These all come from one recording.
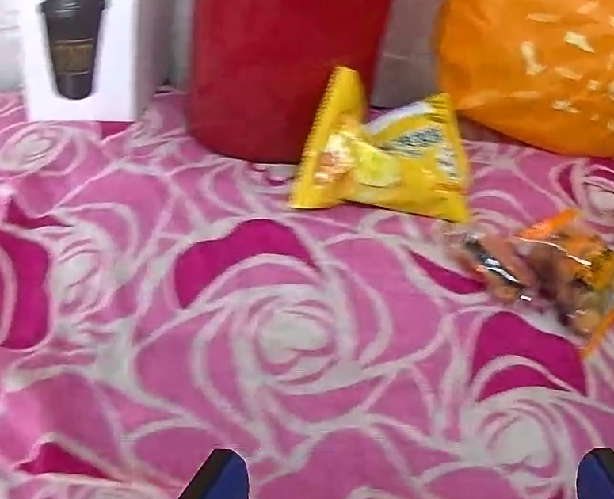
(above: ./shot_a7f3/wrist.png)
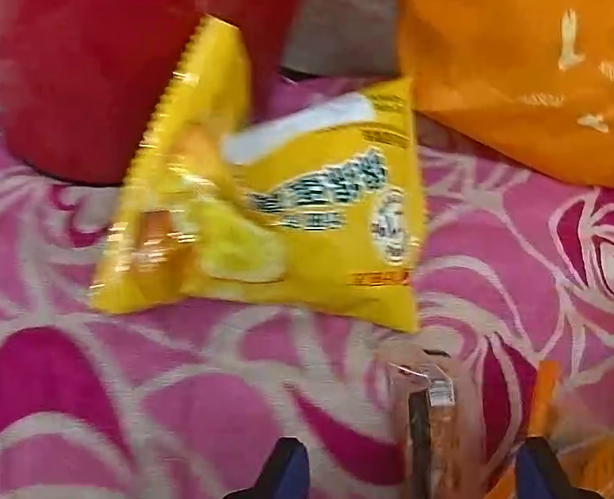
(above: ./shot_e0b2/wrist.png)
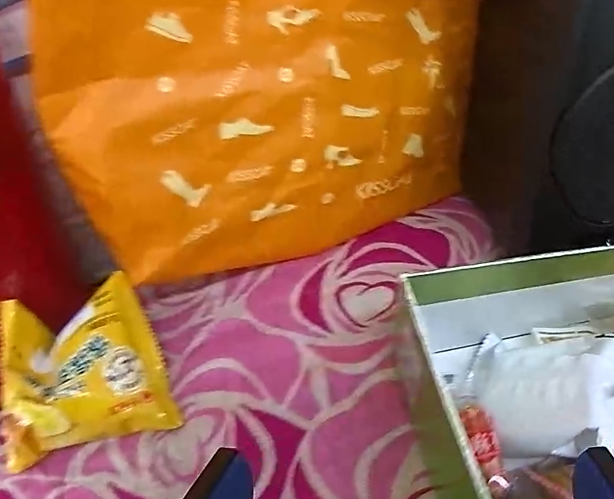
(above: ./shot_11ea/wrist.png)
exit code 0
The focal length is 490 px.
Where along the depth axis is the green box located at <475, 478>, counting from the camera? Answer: The depth of the green box located at <475, 478> is 5.7 in.
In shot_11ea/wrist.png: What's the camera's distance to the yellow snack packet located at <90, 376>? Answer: Looking through the camera, the yellow snack packet located at <90, 376> is about 8.8 in away.
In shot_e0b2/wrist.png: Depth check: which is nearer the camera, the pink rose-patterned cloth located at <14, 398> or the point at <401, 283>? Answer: Of the pink rose-patterned cloth located at <14, 398> and the point at <401, 283>, the one in front from the camera's view is the pink rose-patterned cloth located at <14, 398>.
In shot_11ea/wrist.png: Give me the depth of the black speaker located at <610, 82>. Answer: The camera sees the black speaker located at <610, 82> at a depth of 8.0 in.
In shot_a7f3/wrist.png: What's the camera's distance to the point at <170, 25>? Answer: From where the picture was taken, the point at <170, 25> is about 14.5 in away.
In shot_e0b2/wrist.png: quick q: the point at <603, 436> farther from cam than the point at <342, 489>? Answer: Yes.
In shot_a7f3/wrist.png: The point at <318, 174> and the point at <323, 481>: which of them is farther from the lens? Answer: Of the two, the point at <318, 174> and the point at <323, 481>, the farther is the point at <318, 174>.
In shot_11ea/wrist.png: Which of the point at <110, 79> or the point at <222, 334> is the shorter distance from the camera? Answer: From the camera's viewpoint, the closer of the point at <110, 79> and the point at <222, 334> is the point at <110, 79>.
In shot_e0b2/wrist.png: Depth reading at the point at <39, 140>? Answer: The z-distance from the camera to the point at <39, 140> is 6.4 in.
